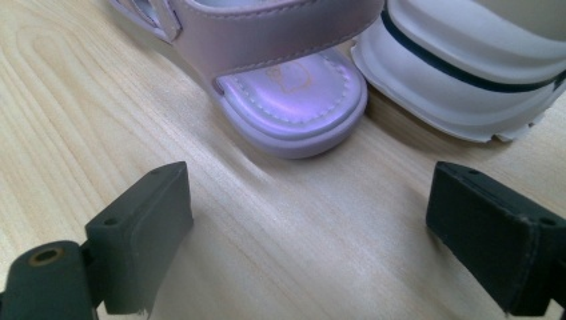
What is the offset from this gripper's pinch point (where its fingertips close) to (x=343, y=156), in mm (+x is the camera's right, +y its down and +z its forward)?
(15, -8, 1)

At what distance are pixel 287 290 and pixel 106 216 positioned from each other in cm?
5.7

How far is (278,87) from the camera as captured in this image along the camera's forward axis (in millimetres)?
111

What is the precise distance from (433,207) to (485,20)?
5.7cm

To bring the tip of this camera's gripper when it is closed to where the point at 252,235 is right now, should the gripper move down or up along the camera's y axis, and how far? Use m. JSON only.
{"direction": "down", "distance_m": 0.019}

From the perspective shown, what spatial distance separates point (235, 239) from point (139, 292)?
40 mm

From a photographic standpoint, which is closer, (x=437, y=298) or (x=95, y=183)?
(x=437, y=298)

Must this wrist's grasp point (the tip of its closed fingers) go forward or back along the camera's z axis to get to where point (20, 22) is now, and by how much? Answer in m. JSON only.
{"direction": "forward", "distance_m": 0.042}

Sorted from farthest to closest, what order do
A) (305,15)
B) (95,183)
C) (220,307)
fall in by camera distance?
(95,183)
(220,307)
(305,15)

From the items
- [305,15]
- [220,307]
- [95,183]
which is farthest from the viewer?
[95,183]

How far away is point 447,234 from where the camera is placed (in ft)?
0.263

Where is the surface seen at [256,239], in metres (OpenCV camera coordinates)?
(-0.009, 0.027, 0.099)

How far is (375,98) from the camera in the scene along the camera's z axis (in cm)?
12.7

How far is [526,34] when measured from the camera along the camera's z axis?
0.274 ft

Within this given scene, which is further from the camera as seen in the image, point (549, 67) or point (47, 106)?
point (47, 106)

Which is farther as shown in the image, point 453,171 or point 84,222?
point 84,222

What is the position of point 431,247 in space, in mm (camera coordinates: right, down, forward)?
(50, 29, 97)

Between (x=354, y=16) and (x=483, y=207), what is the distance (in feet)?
0.182

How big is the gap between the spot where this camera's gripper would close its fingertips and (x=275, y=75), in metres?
0.041

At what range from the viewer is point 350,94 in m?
0.109

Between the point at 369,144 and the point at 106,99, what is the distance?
0.116 m

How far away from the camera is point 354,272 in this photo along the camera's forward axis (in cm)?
9.3

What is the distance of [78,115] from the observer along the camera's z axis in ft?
0.409

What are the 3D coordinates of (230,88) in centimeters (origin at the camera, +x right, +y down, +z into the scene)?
(-2.0, -2.7, 10.8)

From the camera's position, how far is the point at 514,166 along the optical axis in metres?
0.111

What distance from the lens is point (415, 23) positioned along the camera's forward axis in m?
0.096
